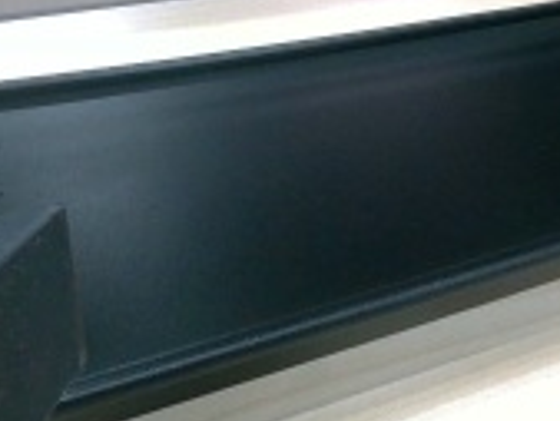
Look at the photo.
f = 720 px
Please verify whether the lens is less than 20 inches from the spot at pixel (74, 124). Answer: yes
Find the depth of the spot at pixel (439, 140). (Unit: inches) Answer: 12.3 inches
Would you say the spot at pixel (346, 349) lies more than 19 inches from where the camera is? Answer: no
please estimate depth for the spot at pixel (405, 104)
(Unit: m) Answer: 0.350 meters
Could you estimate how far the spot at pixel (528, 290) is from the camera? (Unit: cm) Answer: 24.2 centimeters
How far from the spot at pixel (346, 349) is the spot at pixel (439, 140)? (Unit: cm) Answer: 12.5 centimeters
